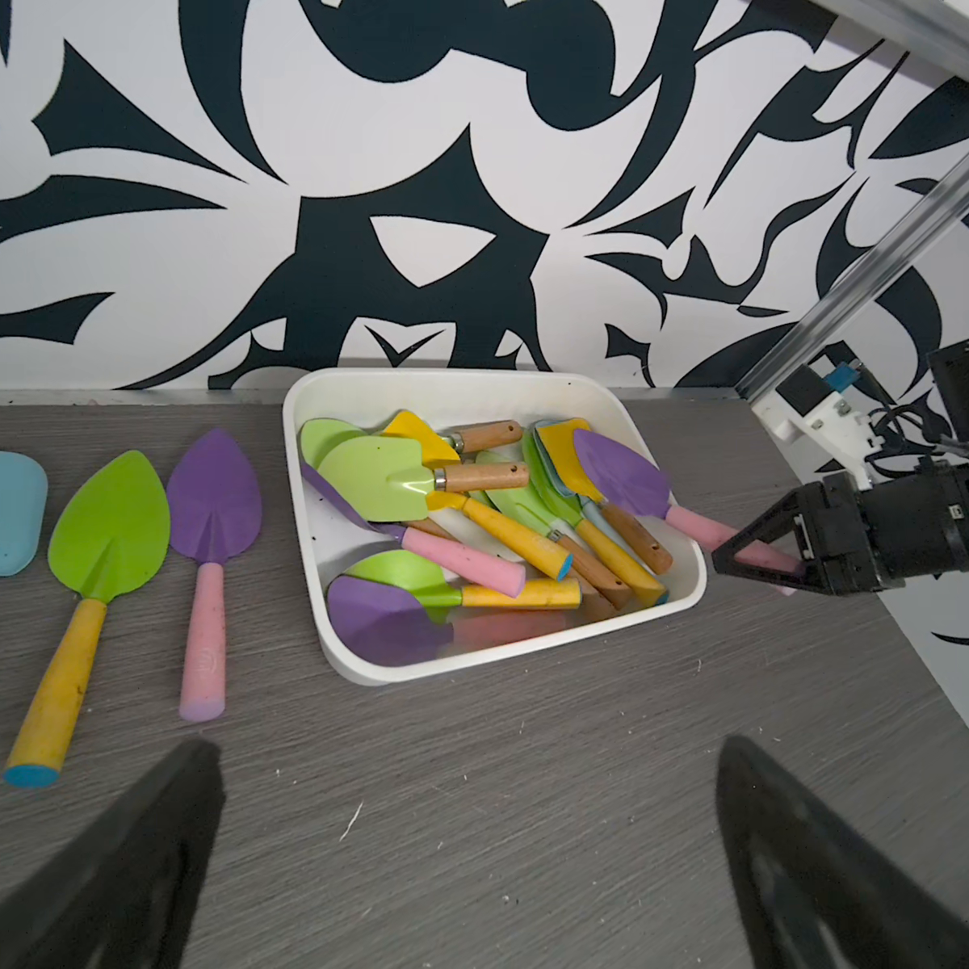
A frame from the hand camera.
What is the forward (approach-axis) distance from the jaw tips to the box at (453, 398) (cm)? 43.9 cm
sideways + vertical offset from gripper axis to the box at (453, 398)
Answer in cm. left 0.1 cm and down 9.5 cm
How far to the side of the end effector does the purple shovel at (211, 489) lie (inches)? left 7.7 in
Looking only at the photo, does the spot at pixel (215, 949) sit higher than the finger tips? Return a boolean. false
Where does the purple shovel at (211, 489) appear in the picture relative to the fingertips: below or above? above
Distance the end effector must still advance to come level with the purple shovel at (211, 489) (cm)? 31.6 cm
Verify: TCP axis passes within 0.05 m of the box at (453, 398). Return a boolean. false
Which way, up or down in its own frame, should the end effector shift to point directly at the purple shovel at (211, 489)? down
